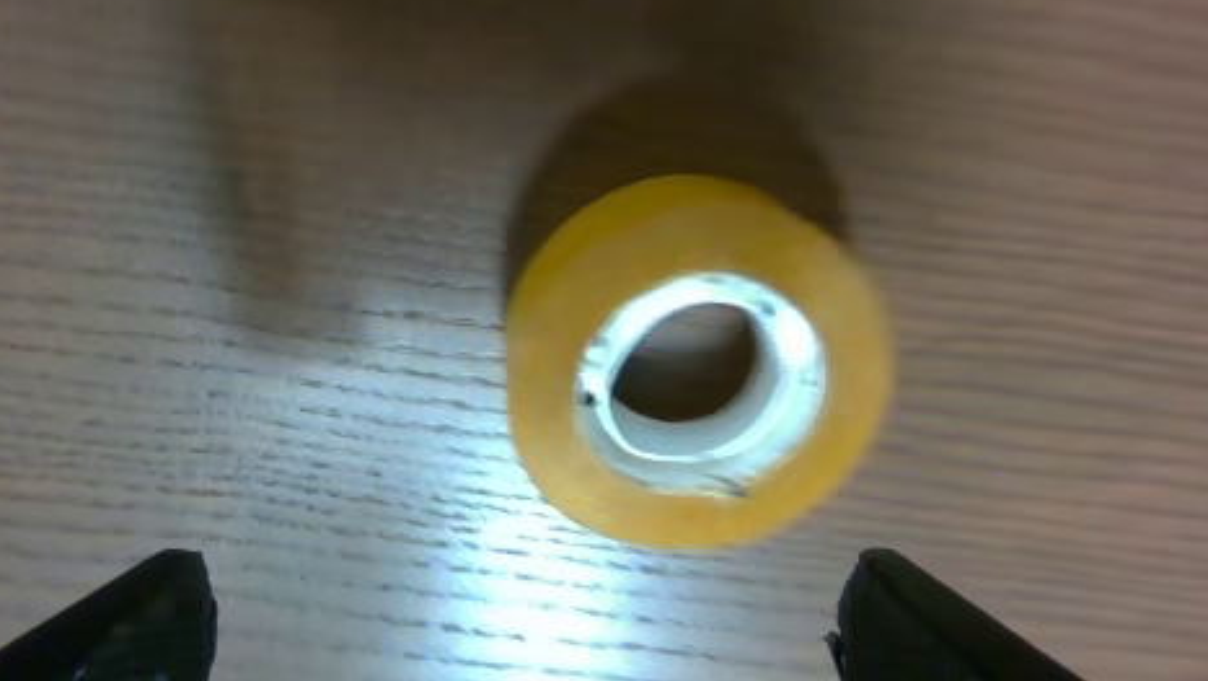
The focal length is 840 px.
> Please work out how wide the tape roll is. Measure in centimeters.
5.6 cm
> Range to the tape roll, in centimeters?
11.5 cm
